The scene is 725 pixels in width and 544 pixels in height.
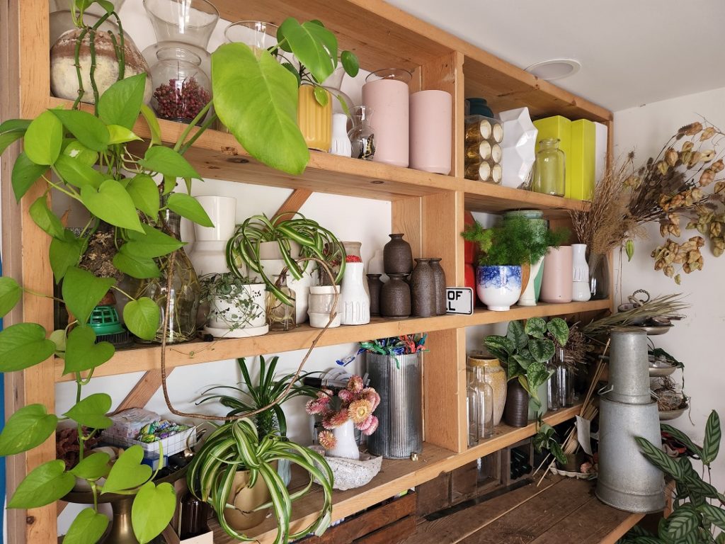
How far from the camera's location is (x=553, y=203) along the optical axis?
1574mm

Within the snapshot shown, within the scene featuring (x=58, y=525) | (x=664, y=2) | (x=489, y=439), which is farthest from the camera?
(x=489, y=439)

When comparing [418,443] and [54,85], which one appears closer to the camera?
[54,85]

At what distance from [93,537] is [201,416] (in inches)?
8.2

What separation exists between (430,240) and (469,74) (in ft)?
1.82

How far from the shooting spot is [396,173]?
112cm

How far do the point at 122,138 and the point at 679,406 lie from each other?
76.9 inches

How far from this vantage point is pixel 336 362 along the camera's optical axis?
1.33 meters

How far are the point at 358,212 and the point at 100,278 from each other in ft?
2.85

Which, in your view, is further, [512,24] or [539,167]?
[539,167]

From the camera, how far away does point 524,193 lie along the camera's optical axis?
1.46 meters

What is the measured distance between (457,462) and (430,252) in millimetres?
603

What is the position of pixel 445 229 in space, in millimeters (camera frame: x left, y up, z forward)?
(-243, 123, 1315)

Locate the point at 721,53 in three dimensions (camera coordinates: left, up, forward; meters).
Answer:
(-1.12, 0.68, 1.41)

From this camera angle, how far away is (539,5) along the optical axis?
1123 mm

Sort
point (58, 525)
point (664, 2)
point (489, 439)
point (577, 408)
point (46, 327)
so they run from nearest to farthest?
point (46, 327) → point (58, 525) → point (664, 2) → point (489, 439) → point (577, 408)

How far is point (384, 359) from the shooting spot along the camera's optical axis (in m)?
1.26

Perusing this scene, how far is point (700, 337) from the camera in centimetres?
175

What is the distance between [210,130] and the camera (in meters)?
0.83

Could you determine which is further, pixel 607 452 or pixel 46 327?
pixel 607 452

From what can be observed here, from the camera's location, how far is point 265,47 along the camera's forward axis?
1.08 m

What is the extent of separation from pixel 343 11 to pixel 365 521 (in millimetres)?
1244

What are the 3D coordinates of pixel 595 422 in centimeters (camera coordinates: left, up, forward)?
(-94, -61, 183)
